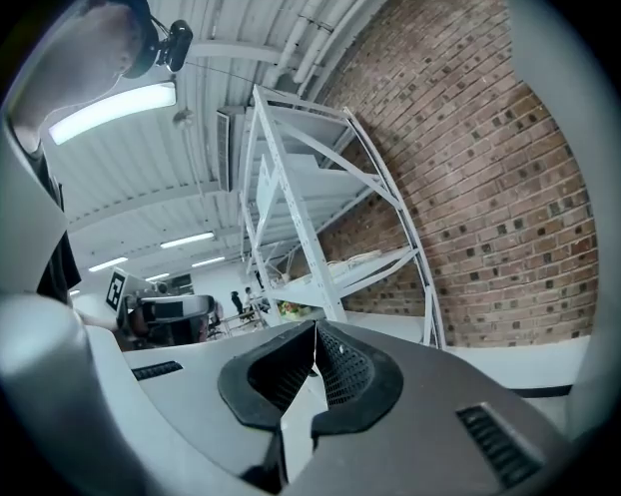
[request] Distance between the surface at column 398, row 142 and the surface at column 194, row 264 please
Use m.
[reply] Around 6.575 m.
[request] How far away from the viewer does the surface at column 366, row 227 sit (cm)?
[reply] Roughly 104.4 cm.
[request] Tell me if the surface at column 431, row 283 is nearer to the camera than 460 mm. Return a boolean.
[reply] false
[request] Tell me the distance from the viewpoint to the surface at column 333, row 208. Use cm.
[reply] Somewhere near 103.4 cm.
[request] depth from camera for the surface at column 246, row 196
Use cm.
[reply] It's roughly 117.6 cm from the lens.
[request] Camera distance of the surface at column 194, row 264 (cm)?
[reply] I'd say 487.8 cm.
